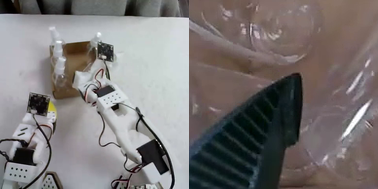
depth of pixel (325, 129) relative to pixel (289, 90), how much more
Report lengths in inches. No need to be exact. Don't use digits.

three inches

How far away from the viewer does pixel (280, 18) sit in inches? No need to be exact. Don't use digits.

nine inches

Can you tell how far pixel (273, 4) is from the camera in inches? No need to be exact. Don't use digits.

nine inches

